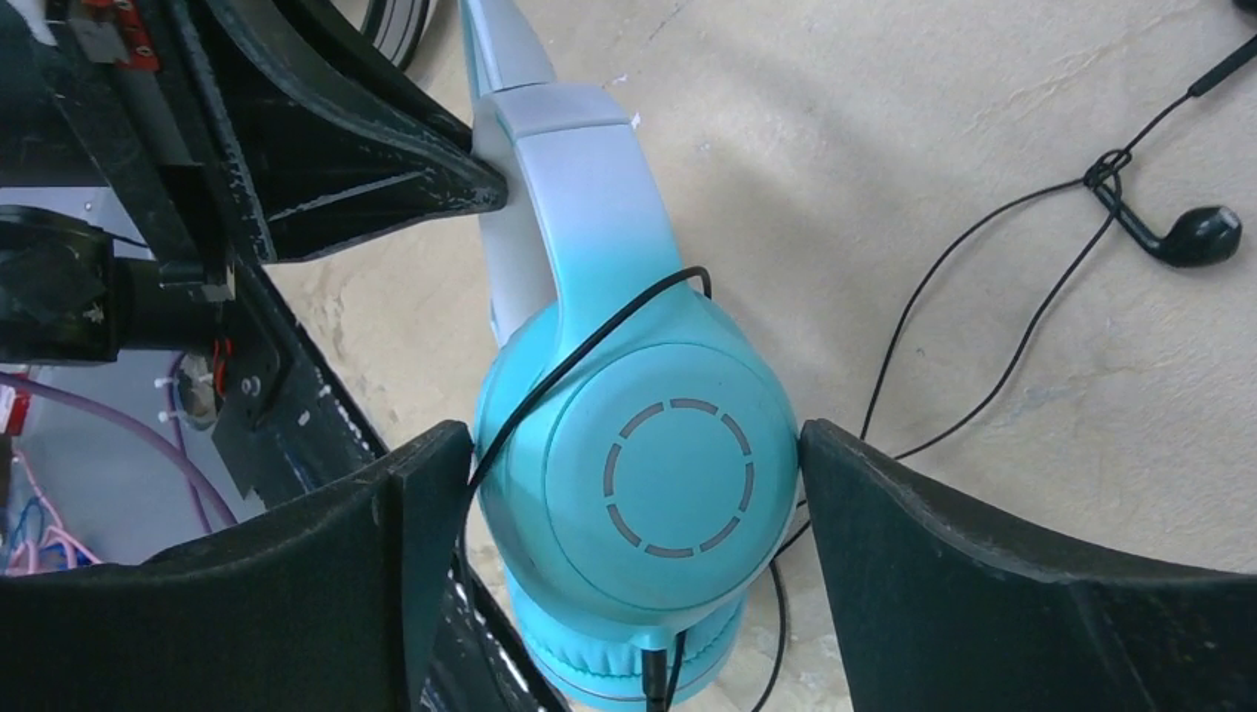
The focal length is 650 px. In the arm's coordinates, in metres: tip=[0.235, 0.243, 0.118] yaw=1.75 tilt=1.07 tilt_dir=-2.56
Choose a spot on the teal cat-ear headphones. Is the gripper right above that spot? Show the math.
Teal cat-ear headphones: pixel (635, 478)
Spot straight below the gripper: (633, 432)
Gap right in the image ≈ 0.013 m
Gap up in the image ≈ -0.007 m
Image right, in the arm's axes = (cos(yaw), sin(yaw)) = (cos(1.75), sin(1.75)) = (-0.178, 0.984)
Image up, in the arm's axes = (-sin(yaw), cos(yaw)) = (-0.984, -0.178)
Move = gap right × image right + gap up × image up = 0.013 × (-0.178, 0.984) + (-0.007) × (-0.984, -0.178) = (0.005, 0.014) m
Target = tip + move = (0.235, 0.243) + (0.005, 0.014) = (0.240, 0.257) m
Distance to move = √(0.005² + 0.014²) = 0.015 m
Lined up (within 0.02 m)? 0.015 < 0.02, so yes
